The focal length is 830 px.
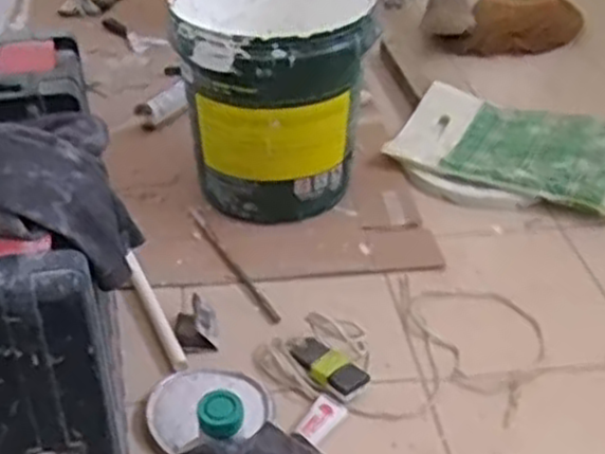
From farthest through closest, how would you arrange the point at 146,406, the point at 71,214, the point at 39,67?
the point at 146,406 → the point at 39,67 → the point at 71,214

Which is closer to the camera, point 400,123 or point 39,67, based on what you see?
point 39,67

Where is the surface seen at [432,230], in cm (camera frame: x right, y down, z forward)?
(21.4, 0.6, 138.4)

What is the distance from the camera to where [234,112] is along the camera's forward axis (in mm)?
1265

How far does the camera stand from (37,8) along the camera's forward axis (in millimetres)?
2208

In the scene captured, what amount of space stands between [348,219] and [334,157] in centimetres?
11.7

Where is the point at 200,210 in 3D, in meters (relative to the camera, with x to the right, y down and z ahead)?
(-0.175, -0.029, 1.410)

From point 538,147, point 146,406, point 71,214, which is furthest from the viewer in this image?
point 538,147

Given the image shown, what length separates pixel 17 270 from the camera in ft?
2.020

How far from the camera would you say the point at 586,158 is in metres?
1.517

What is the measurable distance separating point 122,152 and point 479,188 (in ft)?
2.134

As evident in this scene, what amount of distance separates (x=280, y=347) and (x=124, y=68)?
3.135 feet

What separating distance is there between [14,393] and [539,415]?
26.45 inches

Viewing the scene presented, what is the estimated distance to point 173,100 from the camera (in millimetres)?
1626

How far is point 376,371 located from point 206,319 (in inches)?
9.67

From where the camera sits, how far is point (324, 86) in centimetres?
126.3

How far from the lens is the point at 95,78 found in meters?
1.776

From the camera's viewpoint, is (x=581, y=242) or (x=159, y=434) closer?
(x=159, y=434)

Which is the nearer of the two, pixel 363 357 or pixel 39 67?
pixel 39 67

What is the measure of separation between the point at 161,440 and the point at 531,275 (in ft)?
2.048

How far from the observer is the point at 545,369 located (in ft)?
3.664

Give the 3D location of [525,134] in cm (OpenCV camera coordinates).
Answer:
(42.3, -17.4, 160.9)

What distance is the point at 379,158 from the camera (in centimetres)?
153.2
